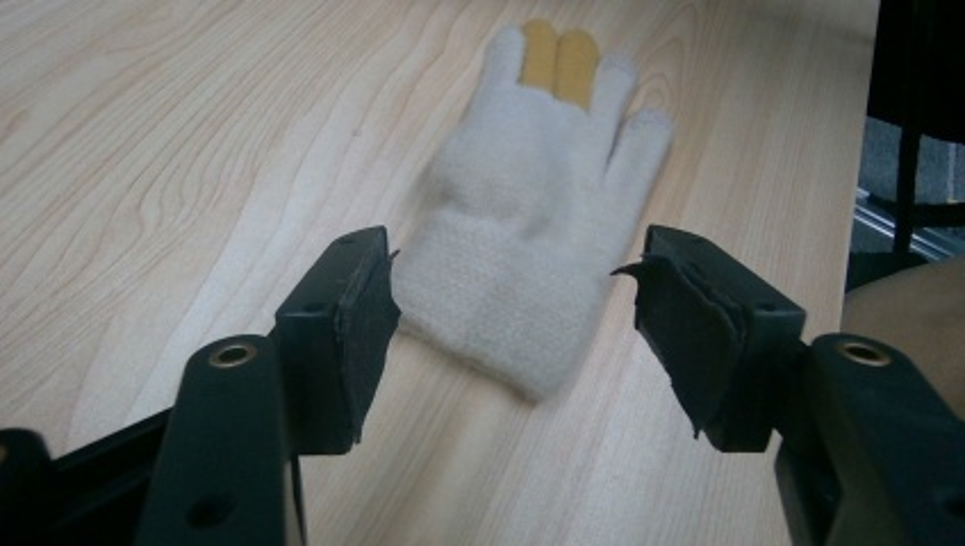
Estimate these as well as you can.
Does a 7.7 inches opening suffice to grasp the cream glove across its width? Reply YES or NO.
YES
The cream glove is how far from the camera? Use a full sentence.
The image puts the cream glove at a depth of 8.9 inches.
